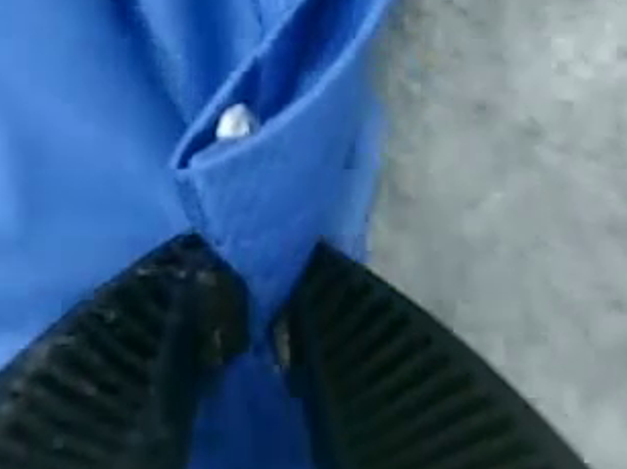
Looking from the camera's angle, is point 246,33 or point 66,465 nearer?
point 66,465

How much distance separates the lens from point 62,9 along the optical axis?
120 mm

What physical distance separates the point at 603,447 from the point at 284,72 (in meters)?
0.094

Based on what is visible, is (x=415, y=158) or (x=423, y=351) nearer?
(x=423, y=351)

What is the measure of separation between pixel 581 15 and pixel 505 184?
0.029 m

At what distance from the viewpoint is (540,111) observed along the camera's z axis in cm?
14.3

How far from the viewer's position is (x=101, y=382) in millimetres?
101

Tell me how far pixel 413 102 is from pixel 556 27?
2.4 centimetres

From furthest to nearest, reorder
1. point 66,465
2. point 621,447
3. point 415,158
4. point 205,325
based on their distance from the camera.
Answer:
point 621,447 → point 415,158 → point 205,325 → point 66,465

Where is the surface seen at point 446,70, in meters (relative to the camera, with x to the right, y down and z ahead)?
(0.020, -0.025, 0.140)

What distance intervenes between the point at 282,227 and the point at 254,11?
2.9 centimetres

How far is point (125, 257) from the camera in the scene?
0.133 metres

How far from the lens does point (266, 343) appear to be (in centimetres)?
12.8

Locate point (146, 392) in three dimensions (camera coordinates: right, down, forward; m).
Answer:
(-0.018, 0.017, 0.101)

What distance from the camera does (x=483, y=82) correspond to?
0.462 feet

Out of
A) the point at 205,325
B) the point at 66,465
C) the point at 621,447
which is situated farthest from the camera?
the point at 621,447

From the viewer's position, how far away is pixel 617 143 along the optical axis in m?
0.146

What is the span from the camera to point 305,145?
0.110 meters

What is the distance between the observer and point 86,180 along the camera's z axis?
5.12 inches

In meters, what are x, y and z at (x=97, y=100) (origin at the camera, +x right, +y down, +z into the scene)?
(-0.030, -0.018, 0.126)

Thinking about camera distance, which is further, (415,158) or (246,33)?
(415,158)

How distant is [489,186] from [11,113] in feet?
0.240

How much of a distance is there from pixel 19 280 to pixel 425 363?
0.062 m
